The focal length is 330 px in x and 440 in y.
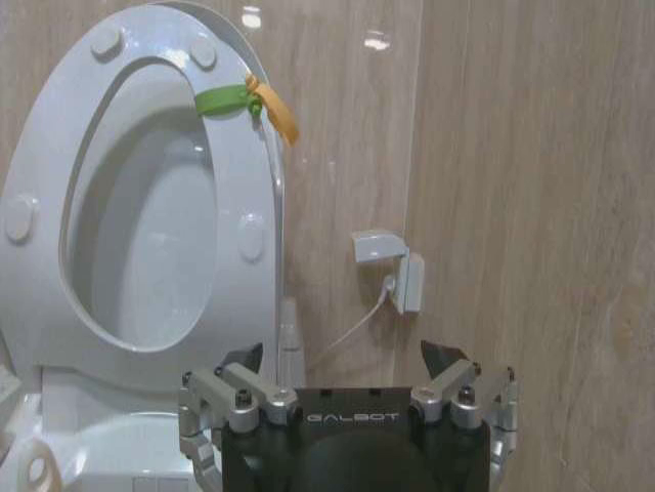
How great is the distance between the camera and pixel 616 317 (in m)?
0.300

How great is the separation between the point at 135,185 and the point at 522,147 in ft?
1.848

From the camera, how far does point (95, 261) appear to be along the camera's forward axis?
1.590 ft

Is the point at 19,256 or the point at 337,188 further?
the point at 337,188

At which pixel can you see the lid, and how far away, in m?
[251,165], 0.439 m

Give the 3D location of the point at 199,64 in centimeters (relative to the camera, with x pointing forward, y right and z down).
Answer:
(43.3, -17.2, -18.4)

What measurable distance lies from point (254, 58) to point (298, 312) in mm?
505

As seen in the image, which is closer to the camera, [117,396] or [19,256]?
[19,256]

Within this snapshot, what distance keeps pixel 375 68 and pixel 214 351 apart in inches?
24.58

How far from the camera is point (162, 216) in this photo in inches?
20.69

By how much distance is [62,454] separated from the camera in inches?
18.91

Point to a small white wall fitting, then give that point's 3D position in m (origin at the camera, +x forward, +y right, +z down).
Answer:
[412, 283], at (0.728, 0.182, 0.053)

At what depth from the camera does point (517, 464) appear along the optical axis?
410 mm

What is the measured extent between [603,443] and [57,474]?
2.198ft

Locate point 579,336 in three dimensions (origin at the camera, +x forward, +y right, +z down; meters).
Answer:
(0.336, 0.256, 0.066)

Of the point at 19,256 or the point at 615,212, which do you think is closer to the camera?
the point at 615,212

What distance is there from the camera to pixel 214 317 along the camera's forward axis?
441 mm

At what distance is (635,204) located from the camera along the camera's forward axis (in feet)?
0.949

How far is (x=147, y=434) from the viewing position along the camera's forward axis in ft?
1.660
